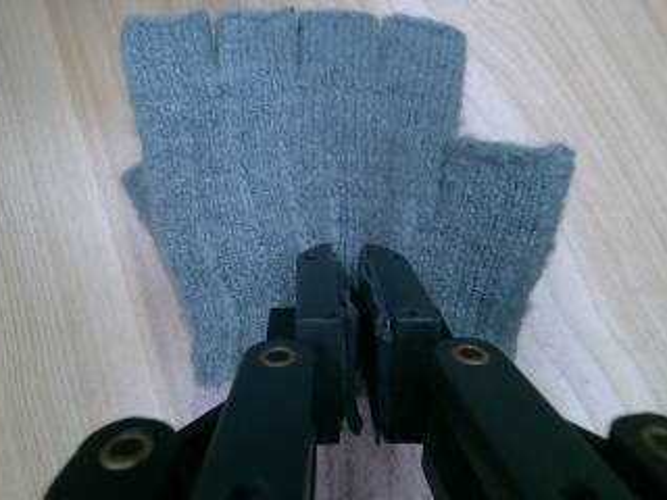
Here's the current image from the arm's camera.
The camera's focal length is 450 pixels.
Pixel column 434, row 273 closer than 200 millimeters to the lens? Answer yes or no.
Yes.
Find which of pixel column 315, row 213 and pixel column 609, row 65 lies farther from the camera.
pixel column 609, row 65
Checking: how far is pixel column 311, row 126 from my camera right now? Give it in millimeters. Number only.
104
